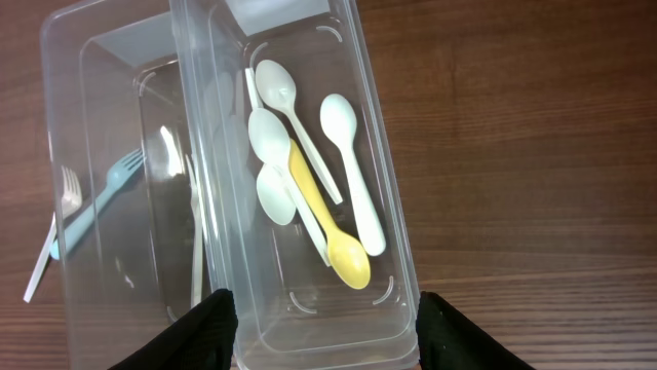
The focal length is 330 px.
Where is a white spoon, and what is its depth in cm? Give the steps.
Pixel: (336, 113)
Opposite edges: (330, 96), (382, 252)
Span in pixels = sqrt((382 - 330)^2 + (252 - 96)^2) = 164 px
True span ≈ 15.3 cm
Depth = focal length * true span / span in pixels = 330 * 15.3 / 164 = 30.8 cm
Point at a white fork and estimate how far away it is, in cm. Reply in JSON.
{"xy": [72, 198], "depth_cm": 37.8}
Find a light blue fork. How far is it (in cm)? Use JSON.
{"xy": [124, 169], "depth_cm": 36.9}
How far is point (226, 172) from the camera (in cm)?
34.7
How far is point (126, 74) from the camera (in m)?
0.382
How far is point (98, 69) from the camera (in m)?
0.390
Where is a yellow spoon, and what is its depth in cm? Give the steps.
Pixel: (347, 256)
Opposite edges: (290, 142), (363, 288)
Span in pixels = sqrt((363 - 290)^2 + (288 - 142)^2) = 163 px
True span ≈ 15.2 cm
Depth = focal length * true span / span in pixels = 330 * 15.2 / 163 = 30.8 cm
